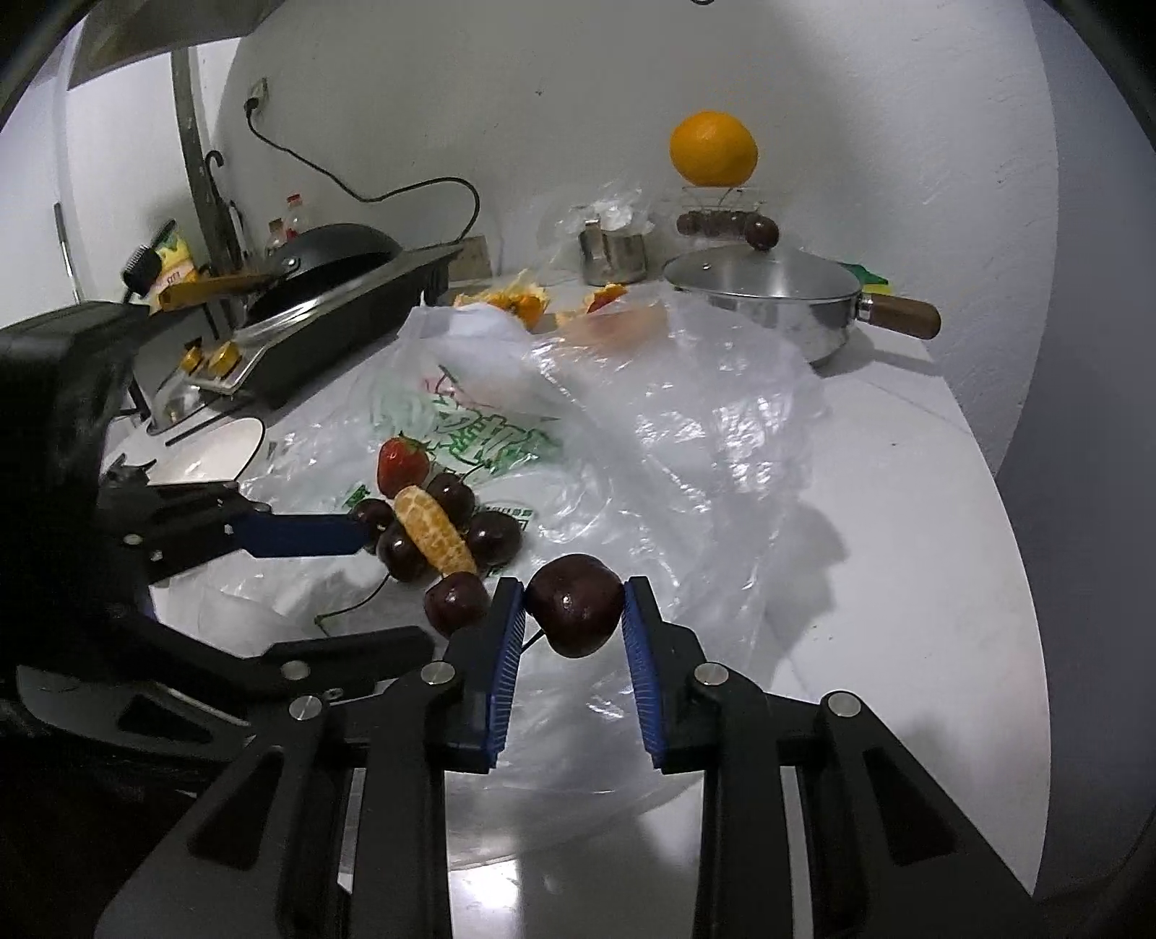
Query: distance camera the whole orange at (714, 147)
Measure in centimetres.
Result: 34.0cm
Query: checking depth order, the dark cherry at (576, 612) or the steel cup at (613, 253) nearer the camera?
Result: The dark cherry
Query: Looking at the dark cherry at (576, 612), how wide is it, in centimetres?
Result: 2.5cm
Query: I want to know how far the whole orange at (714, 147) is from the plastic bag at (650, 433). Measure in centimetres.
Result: 37.1cm
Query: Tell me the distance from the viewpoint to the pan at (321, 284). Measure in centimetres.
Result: 49.7cm
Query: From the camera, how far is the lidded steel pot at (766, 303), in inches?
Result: 10.5in
